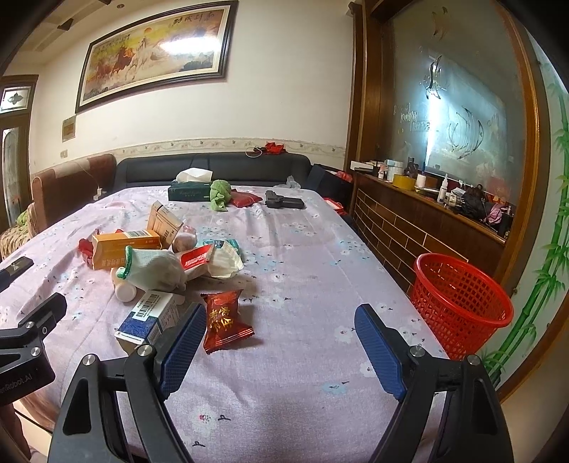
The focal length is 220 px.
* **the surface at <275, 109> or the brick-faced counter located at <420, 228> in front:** the brick-faced counter located at <420, 228>
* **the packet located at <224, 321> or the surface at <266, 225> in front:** the packet located at <224, 321>
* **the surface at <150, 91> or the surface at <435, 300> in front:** the surface at <435, 300>
